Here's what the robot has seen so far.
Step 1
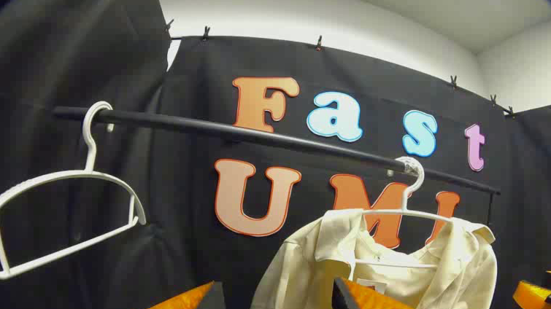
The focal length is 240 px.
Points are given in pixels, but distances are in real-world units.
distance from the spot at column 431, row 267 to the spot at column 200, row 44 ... 1.305 meters.
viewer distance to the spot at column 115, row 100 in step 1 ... 0.636 meters.
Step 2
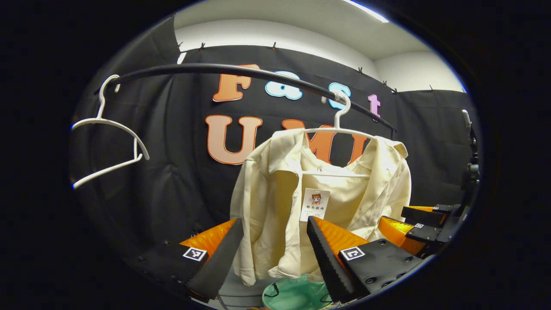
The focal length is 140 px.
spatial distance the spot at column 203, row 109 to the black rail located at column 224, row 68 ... 0.695 meters.
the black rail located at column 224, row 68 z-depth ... 0.142 meters.
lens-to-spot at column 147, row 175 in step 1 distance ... 0.774 meters.
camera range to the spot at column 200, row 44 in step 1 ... 1.033 meters.
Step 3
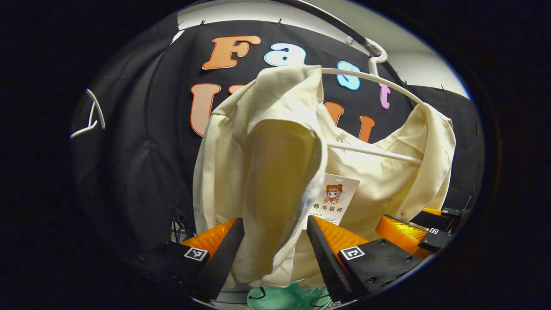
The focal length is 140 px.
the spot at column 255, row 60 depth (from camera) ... 0.538 meters.
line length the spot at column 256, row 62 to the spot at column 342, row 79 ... 0.481 meters.
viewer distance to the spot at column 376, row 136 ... 0.719 meters.
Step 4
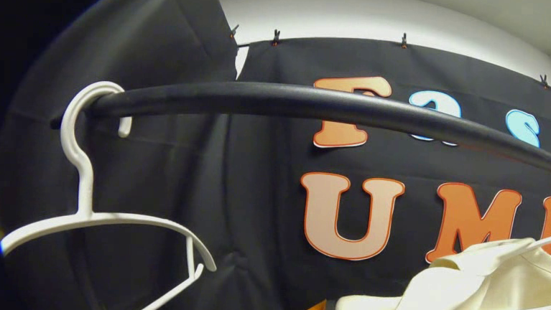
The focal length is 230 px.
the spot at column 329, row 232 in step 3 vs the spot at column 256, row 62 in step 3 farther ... The spot at column 256, row 62 in step 3.
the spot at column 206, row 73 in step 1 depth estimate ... 0.997 meters.
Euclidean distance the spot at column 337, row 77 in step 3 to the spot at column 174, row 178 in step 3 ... 1.122 meters.
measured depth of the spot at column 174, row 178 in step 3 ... 0.622 meters.
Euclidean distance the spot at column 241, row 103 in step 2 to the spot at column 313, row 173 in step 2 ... 0.666 meters.
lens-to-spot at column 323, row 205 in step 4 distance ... 0.704 meters.
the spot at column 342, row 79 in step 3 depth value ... 0.599 meters.
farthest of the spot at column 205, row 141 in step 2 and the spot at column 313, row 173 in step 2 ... The spot at column 205, row 141 in step 2.
